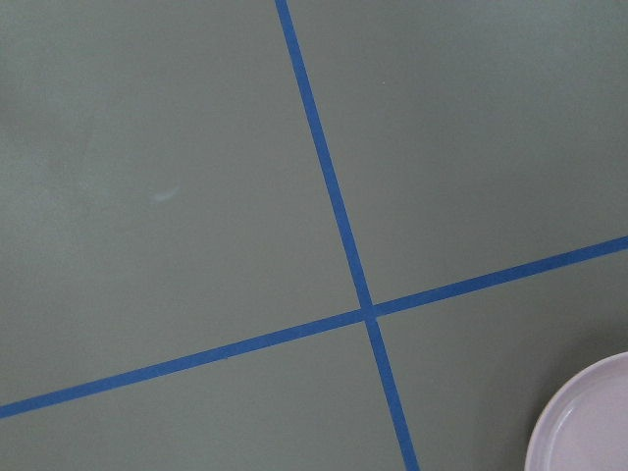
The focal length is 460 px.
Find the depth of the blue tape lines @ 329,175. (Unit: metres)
around 0.391m
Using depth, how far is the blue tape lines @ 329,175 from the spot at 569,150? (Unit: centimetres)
around 20.1cm
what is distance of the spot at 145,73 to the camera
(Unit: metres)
around 0.412m
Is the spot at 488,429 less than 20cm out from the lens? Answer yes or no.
no
